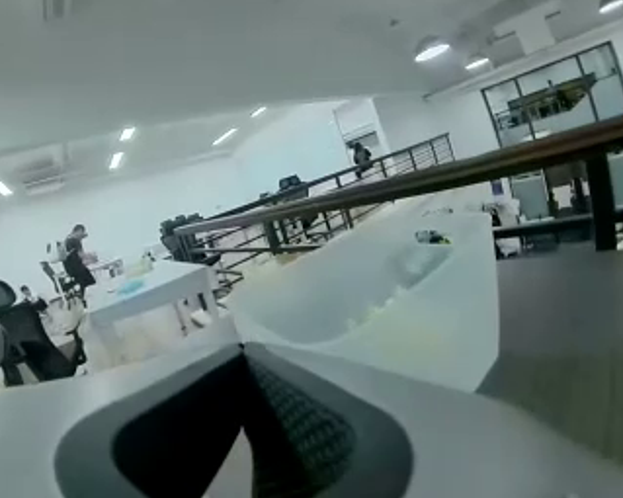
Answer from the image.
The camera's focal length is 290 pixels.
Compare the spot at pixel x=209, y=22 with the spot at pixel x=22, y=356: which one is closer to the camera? spot at pixel x=22, y=356
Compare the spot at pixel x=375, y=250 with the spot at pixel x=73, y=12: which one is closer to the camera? spot at pixel x=375, y=250
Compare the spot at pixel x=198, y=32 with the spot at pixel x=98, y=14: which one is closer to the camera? spot at pixel x=98, y=14
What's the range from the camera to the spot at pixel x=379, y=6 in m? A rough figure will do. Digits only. 3.4
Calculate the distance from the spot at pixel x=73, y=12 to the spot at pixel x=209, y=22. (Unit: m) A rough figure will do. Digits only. 1.4
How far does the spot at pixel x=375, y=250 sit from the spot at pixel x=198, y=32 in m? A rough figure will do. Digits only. 3.2
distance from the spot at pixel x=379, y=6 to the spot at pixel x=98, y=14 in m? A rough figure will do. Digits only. 3.7
